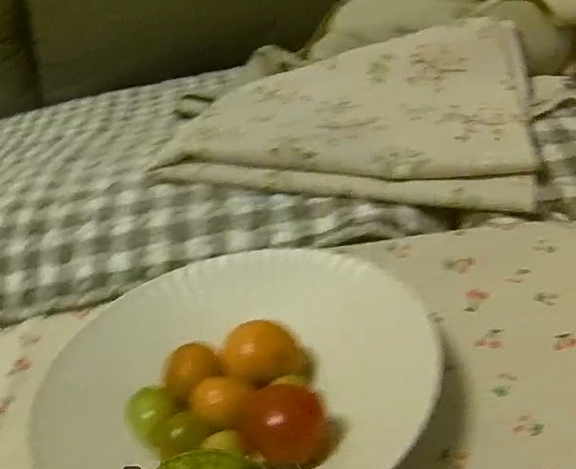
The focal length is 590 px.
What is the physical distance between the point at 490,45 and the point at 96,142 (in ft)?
1.363

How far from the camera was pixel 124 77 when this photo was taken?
87.3cm

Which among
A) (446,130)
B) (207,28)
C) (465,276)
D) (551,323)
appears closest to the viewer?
(551,323)

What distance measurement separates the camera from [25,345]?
1.304 ft

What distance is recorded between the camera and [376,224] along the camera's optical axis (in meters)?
0.393

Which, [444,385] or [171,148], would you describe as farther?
[171,148]

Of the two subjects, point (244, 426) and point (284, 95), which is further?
point (284, 95)

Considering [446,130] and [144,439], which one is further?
[446,130]

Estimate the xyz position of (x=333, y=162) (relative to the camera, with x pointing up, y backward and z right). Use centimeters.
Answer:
(5.3, -43.7, 3.3)

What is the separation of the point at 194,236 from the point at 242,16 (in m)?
0.509

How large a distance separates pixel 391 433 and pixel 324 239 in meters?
0.179

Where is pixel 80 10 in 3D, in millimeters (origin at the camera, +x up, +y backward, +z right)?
(370, -870, -316)

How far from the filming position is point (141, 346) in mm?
340

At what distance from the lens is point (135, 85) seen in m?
0.873

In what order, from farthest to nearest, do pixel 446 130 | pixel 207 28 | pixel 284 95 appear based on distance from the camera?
pixel 207 28
pixel 284 95
pixel 446 130

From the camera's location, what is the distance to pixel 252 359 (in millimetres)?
295

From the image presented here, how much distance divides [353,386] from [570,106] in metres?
0.335

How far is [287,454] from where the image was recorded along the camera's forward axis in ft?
0.793

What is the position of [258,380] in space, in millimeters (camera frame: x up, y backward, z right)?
(-73, -292, -15)

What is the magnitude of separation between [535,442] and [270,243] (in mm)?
229

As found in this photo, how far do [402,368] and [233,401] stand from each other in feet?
0.269

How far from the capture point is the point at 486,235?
14.76 inches

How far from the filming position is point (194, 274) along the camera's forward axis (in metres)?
0.375
